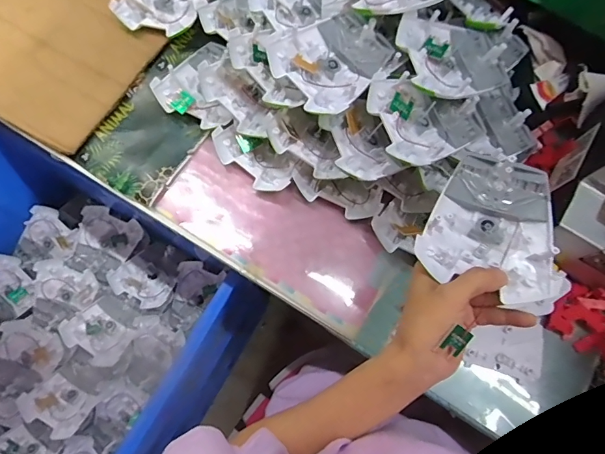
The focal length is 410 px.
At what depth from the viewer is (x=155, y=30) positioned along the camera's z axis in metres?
0.499

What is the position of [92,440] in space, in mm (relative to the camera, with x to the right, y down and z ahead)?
(-303, 307, 593)

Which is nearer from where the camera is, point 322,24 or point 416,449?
point 416,449

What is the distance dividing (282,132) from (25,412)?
547 millimetres

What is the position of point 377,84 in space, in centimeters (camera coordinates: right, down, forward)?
(7.2, -13.7, 39.5)

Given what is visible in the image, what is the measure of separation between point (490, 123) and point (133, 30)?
0.428 m

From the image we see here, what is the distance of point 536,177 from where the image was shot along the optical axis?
0.325 meters

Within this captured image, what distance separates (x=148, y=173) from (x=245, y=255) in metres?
0.143

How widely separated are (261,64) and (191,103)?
0.105 m

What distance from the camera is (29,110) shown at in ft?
1.560

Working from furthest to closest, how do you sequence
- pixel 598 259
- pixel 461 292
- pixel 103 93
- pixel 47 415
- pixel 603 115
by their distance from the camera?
1. pixel 47 415
2. pixel 103 93
3. pixel 603 115
4. pixel 598 259
5. pixel 461 292

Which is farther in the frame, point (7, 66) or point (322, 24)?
point (7, 66)

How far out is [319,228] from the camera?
46.0 centimetres

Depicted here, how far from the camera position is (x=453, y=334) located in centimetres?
28.7

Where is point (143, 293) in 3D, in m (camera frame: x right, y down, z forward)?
(-0.255, 0.106, 0.662)

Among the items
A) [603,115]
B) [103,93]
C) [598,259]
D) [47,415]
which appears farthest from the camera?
[47,415]

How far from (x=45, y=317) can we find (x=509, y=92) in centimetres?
73.1

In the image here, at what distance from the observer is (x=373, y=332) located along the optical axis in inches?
16.88

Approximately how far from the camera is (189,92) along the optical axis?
0.495m

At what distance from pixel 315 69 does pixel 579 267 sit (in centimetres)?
33.2

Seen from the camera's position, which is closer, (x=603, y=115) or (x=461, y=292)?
(x=461, y=292)

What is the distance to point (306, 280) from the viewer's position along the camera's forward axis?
0.446 meters

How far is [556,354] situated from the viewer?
42.2 cm
